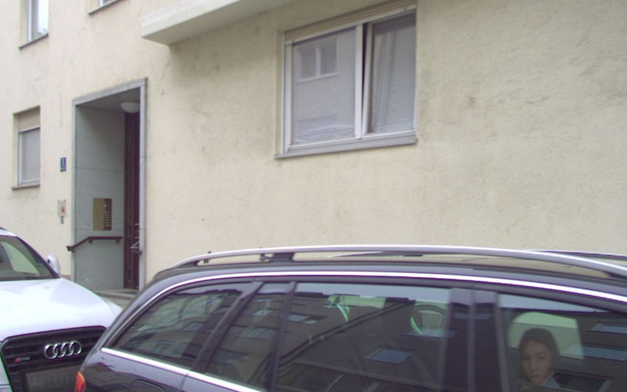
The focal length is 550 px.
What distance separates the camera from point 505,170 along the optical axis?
5287 millimetres

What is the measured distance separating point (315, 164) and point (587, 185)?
9.18 feet

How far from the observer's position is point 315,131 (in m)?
6.79

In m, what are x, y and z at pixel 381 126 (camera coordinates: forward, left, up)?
(6.41, -0.75, 0.75)

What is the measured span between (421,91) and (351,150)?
0.95m

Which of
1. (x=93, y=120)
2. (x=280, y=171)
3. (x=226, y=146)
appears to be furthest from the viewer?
(x=93, y=120)

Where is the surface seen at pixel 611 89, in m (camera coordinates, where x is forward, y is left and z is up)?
(4.85, -2.40, 0.84)

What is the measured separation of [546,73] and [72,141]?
7.75 meters

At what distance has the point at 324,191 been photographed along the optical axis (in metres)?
6.41

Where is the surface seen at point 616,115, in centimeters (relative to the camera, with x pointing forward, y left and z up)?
(482, -244, 62)

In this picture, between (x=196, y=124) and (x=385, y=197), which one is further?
(x=196, y=124)

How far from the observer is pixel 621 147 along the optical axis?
4.79 metres

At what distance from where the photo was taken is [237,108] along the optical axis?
733cm

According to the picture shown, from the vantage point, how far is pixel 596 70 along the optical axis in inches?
194

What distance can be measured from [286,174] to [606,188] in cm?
334

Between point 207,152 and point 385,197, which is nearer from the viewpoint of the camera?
point 385,197

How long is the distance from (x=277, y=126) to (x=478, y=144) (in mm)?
2497

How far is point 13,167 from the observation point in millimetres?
11085

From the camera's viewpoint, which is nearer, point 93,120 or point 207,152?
point 207,152

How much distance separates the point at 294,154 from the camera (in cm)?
668

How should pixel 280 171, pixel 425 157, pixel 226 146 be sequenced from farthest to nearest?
1. pixel 226 146
2. pixel 280 171
3. pixel 425 157

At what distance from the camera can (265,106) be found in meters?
7.02

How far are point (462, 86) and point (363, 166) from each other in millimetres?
1286
